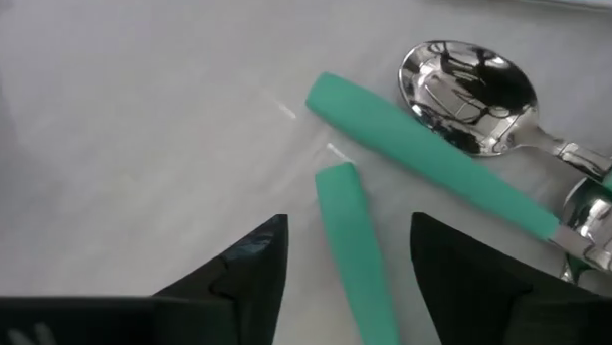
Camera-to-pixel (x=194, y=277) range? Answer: 2.6 inches.
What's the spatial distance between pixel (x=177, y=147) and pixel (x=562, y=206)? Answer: 6.6 inches.
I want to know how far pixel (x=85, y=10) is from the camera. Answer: 6.7 inches.
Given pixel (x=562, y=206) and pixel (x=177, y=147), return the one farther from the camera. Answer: Pixel (x=177, y=147).
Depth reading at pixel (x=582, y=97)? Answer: 4.9 inches.
